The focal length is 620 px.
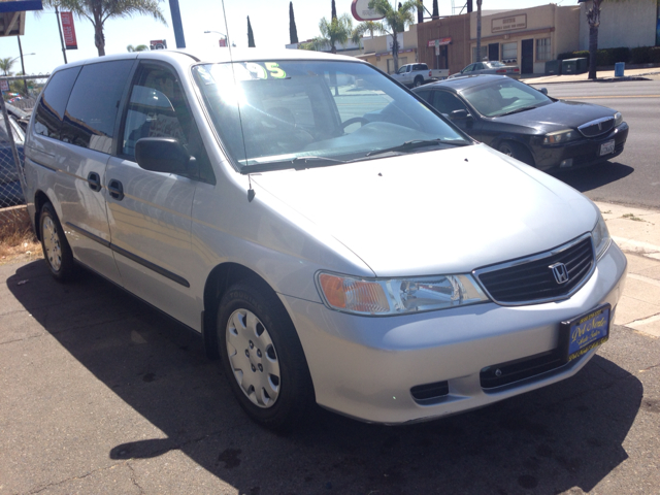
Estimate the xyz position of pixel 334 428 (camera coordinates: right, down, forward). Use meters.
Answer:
(0.02, 0.90, 3.08)

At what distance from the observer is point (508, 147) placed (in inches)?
339

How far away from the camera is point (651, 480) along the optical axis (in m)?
2.54

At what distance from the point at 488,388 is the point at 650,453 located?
82cm

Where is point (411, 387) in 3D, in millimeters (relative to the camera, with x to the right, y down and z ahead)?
(325, 554, 2443)

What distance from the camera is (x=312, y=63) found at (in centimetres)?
402

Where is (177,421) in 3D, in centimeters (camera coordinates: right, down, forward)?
(-80, 91, 324)

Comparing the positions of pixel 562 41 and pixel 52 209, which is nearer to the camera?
pixel 52 209

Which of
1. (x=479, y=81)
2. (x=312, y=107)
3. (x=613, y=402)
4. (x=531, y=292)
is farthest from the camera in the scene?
(x=479, y=81)

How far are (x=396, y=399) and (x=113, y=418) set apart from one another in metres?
1.69

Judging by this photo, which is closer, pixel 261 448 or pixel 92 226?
pixel 261 448

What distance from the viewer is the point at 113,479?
2787 millimetres

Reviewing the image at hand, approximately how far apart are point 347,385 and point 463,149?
1.78m

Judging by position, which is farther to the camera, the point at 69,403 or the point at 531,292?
the point at 69,403

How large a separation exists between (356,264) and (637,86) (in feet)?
88.3

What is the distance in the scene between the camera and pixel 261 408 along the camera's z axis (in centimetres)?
301

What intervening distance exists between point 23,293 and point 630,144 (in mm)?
9745

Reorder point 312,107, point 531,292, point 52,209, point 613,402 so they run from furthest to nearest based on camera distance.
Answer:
1. point 52,209
2. point 312,107
3. point 613,402
4. point 531,292

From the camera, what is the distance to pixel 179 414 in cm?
331

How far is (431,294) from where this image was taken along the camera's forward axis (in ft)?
8.09

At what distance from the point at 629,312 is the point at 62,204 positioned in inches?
168

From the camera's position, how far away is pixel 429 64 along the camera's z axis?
58438mm

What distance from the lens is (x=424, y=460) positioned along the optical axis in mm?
2770
